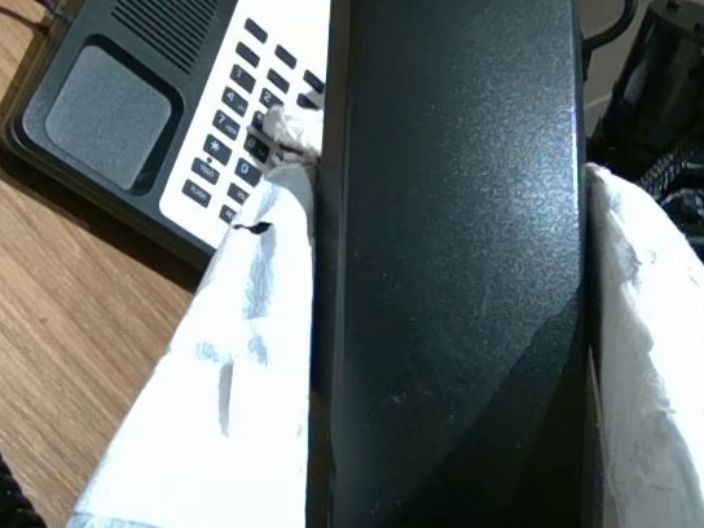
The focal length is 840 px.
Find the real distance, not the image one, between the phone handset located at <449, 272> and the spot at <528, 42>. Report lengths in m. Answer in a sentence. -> The phone handset located at <449, 272> and the spot at <528, 42> are 0.033 metres apart.
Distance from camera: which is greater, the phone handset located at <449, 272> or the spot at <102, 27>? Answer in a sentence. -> Of the two, the phone handset located at <449, 272> and the spot at <102, 27>, the farther is the spot at <102, 27>.
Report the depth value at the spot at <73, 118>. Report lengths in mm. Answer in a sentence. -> The estimated depth of the spot at <73, 118> from the camera is 368 millimetres.
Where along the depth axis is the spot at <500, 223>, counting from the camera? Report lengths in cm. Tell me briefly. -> The depth of the spot at <500, 223> is 10.1 centimetres.
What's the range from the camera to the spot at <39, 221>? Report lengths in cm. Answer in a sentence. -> The spot at <39, 221> lies at roughly 36.8 centimetres from the camera.
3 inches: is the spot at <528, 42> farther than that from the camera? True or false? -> true
